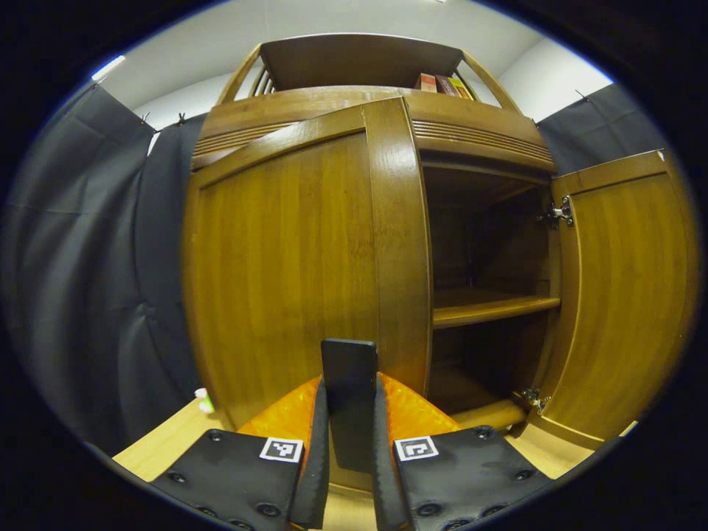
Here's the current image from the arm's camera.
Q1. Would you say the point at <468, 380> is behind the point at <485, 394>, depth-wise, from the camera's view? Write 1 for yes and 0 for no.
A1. 1

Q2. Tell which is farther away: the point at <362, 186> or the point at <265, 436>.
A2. the point at <362, 186>

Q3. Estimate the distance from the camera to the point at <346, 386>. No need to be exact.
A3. 107 mm

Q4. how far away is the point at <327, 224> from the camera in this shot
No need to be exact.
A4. 162 mm

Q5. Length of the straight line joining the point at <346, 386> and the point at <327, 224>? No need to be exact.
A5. 118 mm

